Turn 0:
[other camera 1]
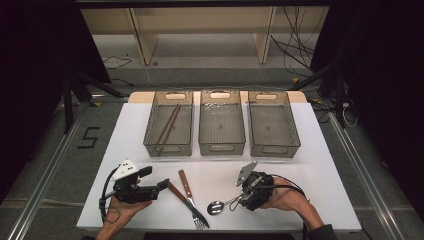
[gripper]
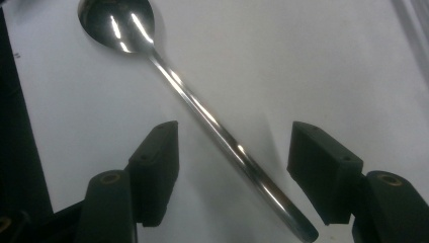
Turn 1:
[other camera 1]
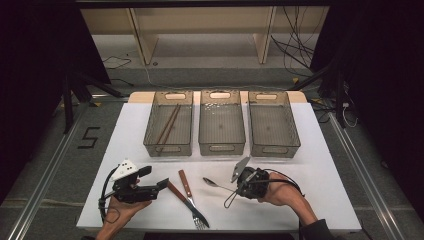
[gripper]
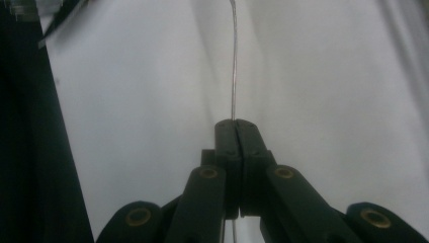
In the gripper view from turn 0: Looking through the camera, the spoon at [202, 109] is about 0.122 m away.
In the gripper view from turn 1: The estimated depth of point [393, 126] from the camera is 0.143 m.
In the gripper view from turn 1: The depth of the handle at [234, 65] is 0.144 m.
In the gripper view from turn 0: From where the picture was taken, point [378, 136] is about 0.126 m away.
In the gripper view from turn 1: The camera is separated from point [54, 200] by 0.137 m.
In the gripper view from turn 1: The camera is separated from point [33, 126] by 0.139 m.
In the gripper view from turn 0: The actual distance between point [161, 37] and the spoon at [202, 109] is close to 0.048 m.
